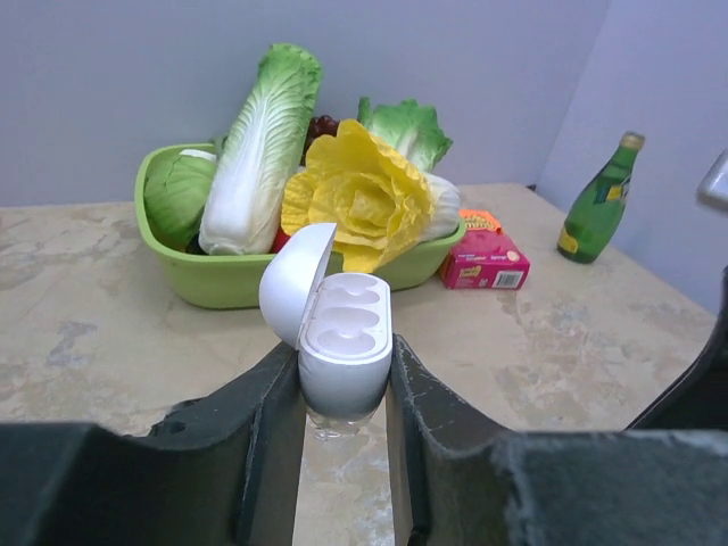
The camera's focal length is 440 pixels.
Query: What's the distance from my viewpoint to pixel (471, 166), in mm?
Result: 809 millimetres
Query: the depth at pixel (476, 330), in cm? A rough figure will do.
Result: 49 centimetres
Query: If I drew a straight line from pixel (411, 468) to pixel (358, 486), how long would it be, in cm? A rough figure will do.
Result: 28 centimetres
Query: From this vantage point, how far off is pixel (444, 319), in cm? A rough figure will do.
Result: 50 centimetres
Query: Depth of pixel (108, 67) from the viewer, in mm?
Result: 495 millimetres
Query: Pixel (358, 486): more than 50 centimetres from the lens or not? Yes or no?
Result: no
